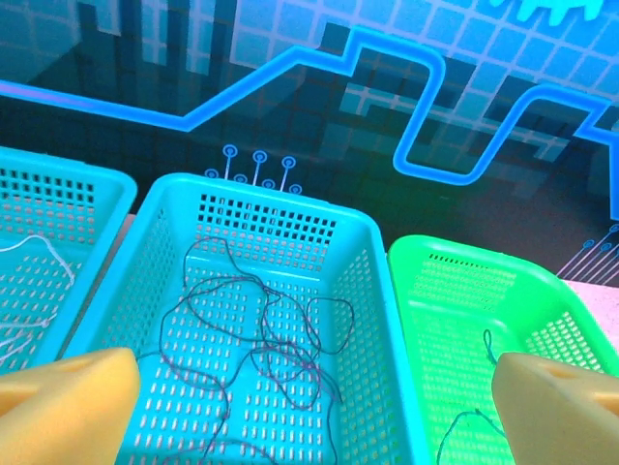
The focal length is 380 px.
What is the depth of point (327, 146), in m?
0.467
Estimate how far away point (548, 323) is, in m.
0.487
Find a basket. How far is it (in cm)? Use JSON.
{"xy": [310, 247], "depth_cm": 48.3}
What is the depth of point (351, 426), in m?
0.349
